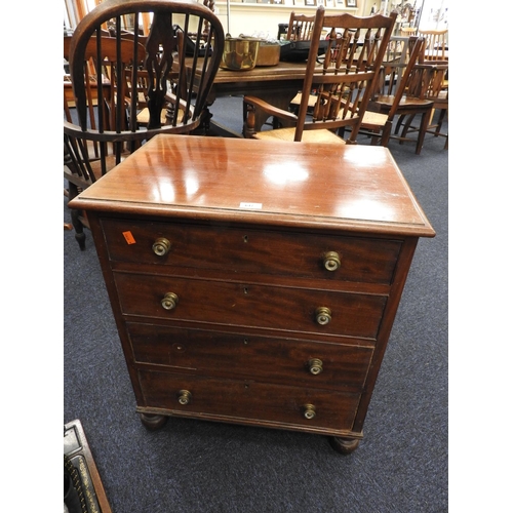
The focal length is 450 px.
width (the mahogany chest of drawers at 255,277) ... 0.588 m.
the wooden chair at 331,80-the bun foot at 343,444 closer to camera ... The bun foot.
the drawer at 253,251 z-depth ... 0.851 m.
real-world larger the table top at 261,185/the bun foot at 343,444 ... The table top.
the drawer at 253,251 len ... 0.545 m.
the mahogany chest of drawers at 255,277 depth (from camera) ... 0.881 m.
